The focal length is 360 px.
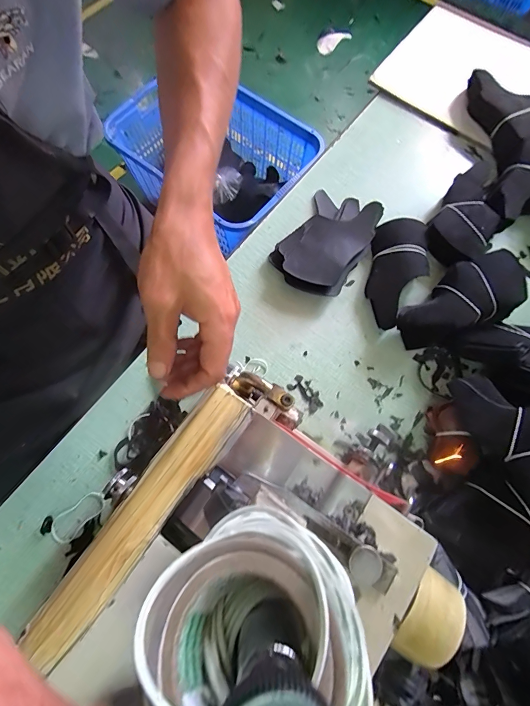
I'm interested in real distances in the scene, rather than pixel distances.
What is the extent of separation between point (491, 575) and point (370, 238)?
1.295ft

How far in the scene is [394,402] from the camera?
0.447 meters

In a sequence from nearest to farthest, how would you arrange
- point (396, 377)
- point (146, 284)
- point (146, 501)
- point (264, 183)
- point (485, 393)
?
point (146, 284)
point (146, 501)
point (485, 393)
point (396, 377)
point (264, 183)

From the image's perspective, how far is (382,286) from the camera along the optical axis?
468 millimetres

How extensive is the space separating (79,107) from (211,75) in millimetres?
100

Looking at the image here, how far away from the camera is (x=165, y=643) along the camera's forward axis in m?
0.088

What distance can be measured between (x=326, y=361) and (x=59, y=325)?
314mm

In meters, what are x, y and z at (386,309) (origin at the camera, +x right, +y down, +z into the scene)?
(0.155, -0.057, 0.462)

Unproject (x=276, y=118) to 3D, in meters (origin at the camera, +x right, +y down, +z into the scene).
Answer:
(0.035, -0.748, 1.119)

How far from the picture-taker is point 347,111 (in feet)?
4.906

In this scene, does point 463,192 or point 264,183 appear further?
point 264,183

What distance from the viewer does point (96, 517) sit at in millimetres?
396

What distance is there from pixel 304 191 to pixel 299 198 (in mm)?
12

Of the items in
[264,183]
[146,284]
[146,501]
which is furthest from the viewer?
[264,183]

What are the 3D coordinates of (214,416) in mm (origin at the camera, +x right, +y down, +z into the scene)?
(-43, 52, 297)

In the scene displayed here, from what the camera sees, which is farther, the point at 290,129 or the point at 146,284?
the point at 290,129

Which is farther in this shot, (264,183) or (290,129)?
(264,183)

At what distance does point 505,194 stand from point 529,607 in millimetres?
473

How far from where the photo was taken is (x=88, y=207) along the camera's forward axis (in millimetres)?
358

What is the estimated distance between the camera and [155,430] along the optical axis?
1.376ft

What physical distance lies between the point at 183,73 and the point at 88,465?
1.310ft

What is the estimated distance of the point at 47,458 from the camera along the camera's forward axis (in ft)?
1.346

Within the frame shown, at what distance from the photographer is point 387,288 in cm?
46.5
